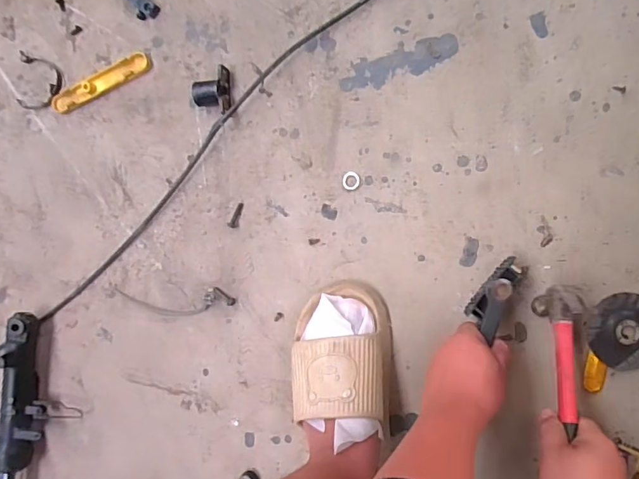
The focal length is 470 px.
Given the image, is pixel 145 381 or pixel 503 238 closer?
pixel 503 238

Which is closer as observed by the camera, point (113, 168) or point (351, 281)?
point (351, 281)

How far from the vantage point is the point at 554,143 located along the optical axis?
521mm

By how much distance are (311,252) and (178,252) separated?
18.6cm

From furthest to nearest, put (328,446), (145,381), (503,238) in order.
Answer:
1. (145,381)
2. (503,238)
3. (328,446)

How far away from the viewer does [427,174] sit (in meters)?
0.57

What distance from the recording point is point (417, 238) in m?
0.57

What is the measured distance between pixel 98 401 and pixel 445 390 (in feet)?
1.73

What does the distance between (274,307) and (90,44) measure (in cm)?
44.2

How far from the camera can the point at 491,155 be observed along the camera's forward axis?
0.55 m

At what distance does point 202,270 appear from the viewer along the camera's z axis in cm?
66.0

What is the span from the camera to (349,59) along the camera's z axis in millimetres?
597

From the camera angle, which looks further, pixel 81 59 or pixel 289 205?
pixel 81 59

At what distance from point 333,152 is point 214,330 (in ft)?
0.93

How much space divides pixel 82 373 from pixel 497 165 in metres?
0.63

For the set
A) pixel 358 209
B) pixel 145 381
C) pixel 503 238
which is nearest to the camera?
pixel 503 238

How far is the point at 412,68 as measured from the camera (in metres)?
0.57

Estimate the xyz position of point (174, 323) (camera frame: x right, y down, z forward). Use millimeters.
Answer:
(-188, 115, 674)

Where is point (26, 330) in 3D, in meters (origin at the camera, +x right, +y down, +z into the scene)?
(-0.383, 0.125, 0.699)

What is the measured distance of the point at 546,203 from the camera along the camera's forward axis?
52.5 cm

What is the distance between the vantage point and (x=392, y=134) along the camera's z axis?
58.2 cm

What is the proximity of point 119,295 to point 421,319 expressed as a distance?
41.6 centimetres

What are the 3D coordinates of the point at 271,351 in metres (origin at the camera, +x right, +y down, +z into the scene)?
(-0.057, 0.149, 0.633)
